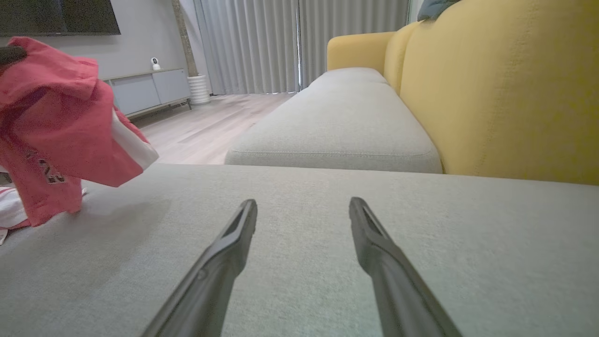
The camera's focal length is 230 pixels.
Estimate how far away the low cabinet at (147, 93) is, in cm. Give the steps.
Real size ≈ 35.8 cm
Opposite edges: (144, 73), (151, 110)
Apparent size = sqrt((151 - 144)^2 + (110 - 73)^2) = 38 px
Depth = focal length * real size / apparent size = 230 * 35.8 / 38 = 216.7 cm
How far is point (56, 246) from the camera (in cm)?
25.3
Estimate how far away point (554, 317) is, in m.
0.146
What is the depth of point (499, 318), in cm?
15.0
